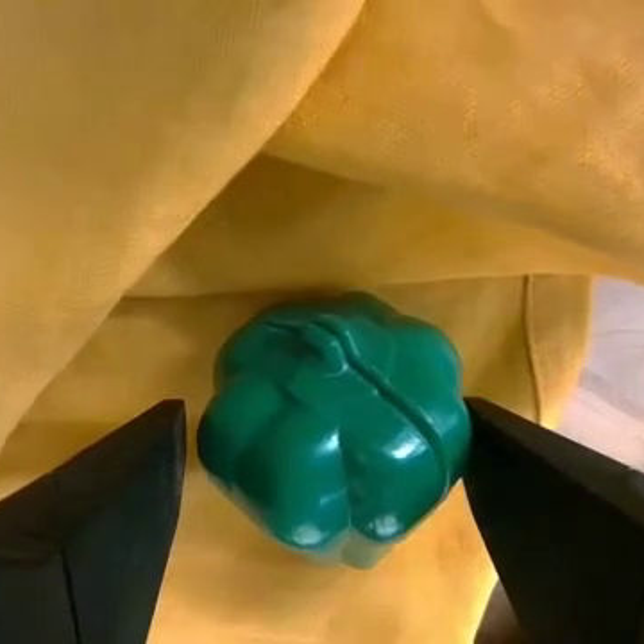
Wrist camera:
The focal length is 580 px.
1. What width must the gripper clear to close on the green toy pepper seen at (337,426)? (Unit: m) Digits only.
0.043
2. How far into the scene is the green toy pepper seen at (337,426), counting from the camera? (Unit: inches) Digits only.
3.4
